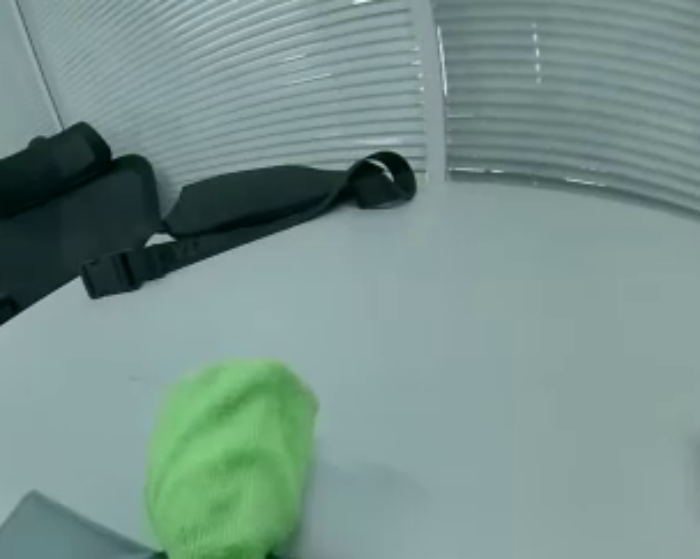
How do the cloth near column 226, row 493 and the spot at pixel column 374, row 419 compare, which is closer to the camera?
the cloth near column 226, row 493
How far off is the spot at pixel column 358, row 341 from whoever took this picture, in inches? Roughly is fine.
9 inches
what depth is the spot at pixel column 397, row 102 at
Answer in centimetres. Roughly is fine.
63 centimetres
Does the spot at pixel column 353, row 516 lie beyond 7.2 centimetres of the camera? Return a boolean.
true
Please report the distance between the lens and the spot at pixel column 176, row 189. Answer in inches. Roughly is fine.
34 inches
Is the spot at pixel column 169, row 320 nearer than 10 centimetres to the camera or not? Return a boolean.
false
